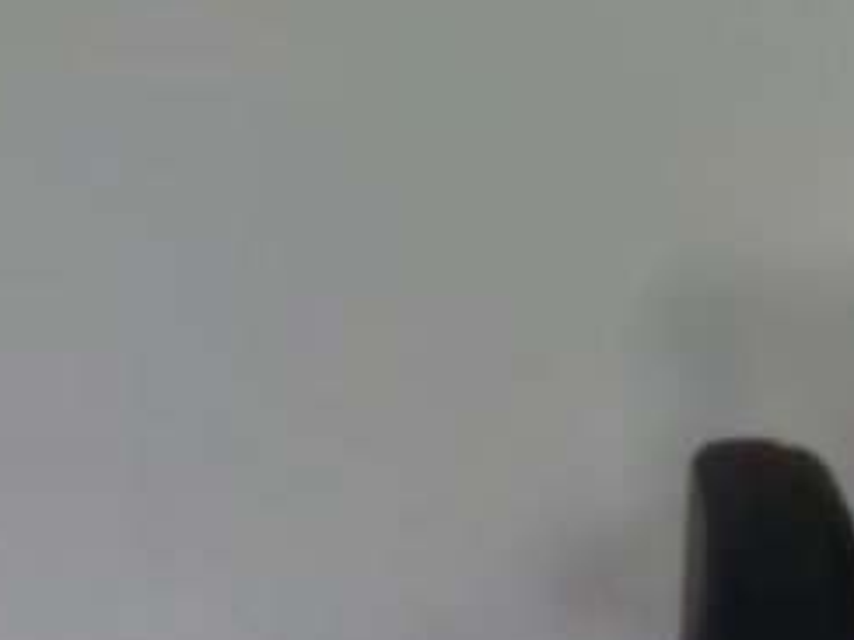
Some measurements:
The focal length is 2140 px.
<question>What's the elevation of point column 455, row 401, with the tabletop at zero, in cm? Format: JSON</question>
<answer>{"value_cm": 0.0}</answer>
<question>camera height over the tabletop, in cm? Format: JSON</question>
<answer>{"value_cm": 59.5}</answer>
